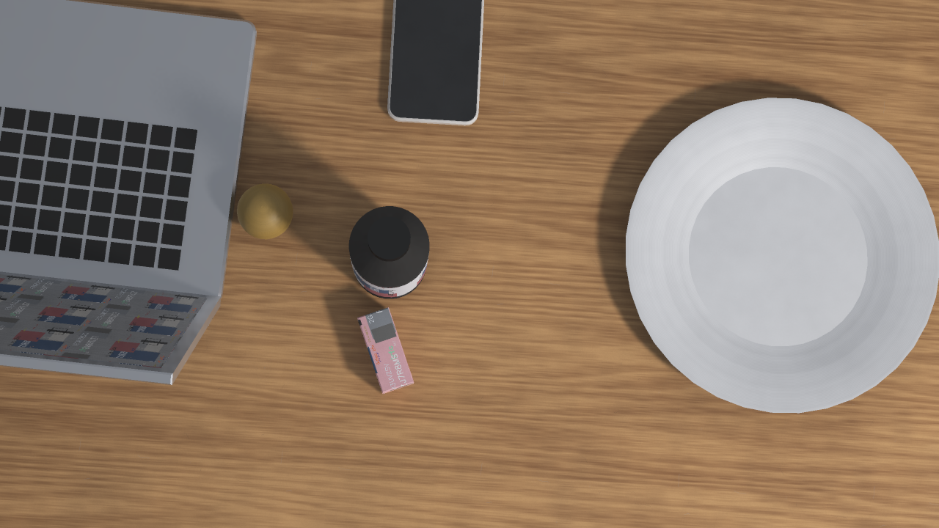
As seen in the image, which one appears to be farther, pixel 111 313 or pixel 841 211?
pixel 841 211

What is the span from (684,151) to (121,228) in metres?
0.442

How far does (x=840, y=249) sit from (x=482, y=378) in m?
0.302

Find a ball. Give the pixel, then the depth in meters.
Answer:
(265,211), 1.147 meters

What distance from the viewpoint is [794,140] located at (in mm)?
1206

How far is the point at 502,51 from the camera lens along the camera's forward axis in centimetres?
121.5

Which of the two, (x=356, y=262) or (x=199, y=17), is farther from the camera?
(x=199, y=17)

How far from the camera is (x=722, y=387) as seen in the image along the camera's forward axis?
3.846 feet

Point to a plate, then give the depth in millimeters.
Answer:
[782, 255], 1201 millimeters

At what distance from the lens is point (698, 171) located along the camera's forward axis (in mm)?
1200

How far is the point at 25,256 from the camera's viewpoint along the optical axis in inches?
45.84

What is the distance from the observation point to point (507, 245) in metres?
1.196

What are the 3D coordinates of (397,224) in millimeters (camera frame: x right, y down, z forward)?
(-50, -28, 1056)

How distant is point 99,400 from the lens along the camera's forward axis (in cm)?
116.6

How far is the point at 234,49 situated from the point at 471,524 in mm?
414

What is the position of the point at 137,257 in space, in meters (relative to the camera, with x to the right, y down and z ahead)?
(-0.255, -0.005, 1.167)

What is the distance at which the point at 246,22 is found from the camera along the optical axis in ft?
3.921

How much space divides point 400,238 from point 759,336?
318mm
